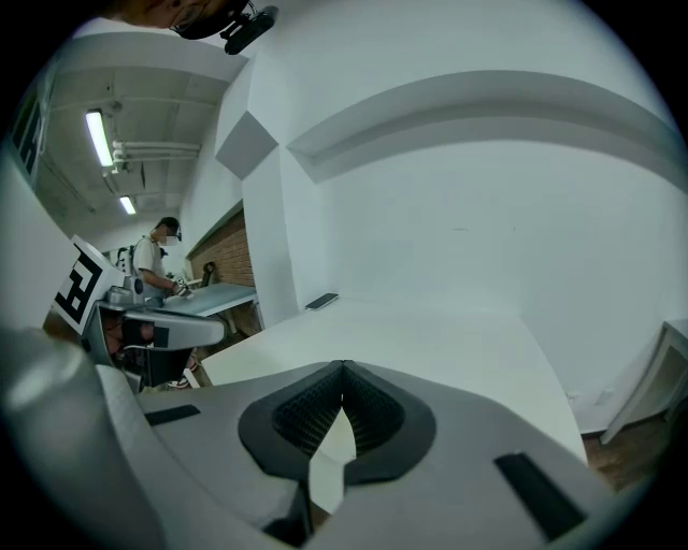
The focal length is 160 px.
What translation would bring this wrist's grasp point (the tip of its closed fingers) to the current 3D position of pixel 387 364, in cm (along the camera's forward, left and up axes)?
(22.5, -10.0, -13.8)

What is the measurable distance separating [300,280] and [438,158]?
69.0 cm

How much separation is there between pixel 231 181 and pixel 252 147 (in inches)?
24.20

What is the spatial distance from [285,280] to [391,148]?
0.679m

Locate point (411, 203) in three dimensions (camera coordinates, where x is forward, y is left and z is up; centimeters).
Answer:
(50.4, -22.4, 25.8)

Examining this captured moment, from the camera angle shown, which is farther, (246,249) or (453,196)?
(246,249)

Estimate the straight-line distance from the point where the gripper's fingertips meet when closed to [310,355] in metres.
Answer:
0.331

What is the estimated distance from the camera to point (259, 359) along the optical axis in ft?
1.233

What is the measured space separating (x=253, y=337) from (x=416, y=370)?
0.492 metres

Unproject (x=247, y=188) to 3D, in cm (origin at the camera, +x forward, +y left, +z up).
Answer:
(73.8, 53.2, 49.3)

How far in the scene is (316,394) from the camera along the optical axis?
74mm

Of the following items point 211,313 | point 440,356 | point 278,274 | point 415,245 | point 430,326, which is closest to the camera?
point 440,356

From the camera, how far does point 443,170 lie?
0.416 metres

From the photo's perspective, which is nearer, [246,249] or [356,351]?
[356,351]

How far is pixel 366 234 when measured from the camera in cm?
63.0

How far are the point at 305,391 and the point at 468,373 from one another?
1.165 ft

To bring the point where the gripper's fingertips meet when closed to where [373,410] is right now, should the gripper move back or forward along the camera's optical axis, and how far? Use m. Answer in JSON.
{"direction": "back", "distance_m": 0.038}

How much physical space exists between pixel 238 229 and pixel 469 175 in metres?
1.674

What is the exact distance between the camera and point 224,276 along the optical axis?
184.6 centimetres

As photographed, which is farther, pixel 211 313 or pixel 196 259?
pixel 196 259

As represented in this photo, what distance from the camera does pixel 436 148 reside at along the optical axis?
40.3 cm

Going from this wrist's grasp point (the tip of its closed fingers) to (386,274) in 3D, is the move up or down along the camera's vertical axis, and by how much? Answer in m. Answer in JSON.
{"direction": "up", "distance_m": 0.070}

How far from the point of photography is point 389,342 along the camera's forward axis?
0.412 m

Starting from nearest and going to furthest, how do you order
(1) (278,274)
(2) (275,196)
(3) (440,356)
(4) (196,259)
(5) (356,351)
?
(3) (440,356) → (5) (356,351) → (2) (275,196) → (1) (278,274) → (4) (196,259)

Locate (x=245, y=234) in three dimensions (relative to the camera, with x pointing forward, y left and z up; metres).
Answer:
(1.251, 0.864, 0.383)

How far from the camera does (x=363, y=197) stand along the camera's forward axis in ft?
1.947

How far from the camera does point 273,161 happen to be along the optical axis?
57.5 cm
